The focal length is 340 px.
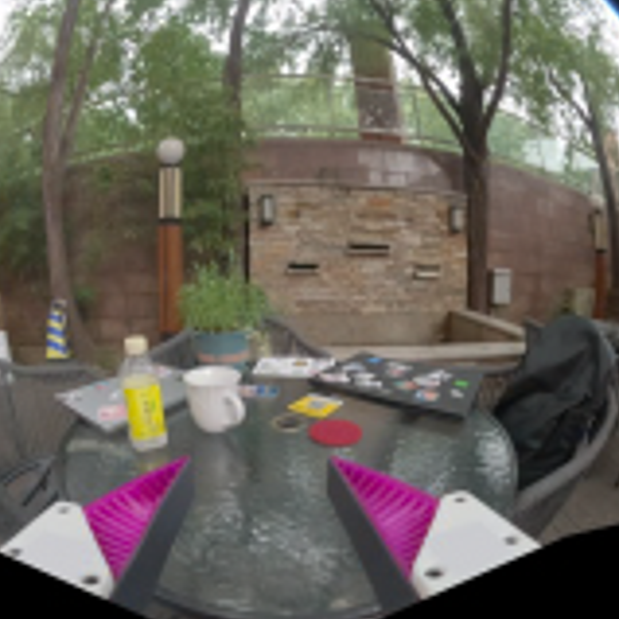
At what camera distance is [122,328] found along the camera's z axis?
290.9 cm

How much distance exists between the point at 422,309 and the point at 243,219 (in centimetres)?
228.3

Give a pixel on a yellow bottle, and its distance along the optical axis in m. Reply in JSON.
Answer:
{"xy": [145, 395], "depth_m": 0.442}

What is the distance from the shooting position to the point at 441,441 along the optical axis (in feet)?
1.661

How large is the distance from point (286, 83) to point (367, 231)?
76.25 inches

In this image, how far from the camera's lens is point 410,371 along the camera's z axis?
789 millimetres

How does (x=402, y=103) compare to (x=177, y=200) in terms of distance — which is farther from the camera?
(x=402, y=103)

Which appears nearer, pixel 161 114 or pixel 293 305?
pixel 161 114

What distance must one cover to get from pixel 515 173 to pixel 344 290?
9.595ft

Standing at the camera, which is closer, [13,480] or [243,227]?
[13,480]

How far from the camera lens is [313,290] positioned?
3729 mm

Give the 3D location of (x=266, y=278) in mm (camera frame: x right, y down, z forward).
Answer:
(-454, -338, 3629)

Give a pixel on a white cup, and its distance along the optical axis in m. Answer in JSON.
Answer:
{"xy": [216, 399], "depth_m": 0.519}

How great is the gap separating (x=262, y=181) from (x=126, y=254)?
5.252 feet

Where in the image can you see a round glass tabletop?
[258,562]

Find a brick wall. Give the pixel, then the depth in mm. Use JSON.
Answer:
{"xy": [356, 251], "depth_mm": 3708}

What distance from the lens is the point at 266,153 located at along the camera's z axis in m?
3.361

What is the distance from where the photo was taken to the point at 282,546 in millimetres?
280

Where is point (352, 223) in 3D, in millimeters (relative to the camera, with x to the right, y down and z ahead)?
(485, -941, 3655)

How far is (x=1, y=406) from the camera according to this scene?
0.682 meters

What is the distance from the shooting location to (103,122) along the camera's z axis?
2407 mm
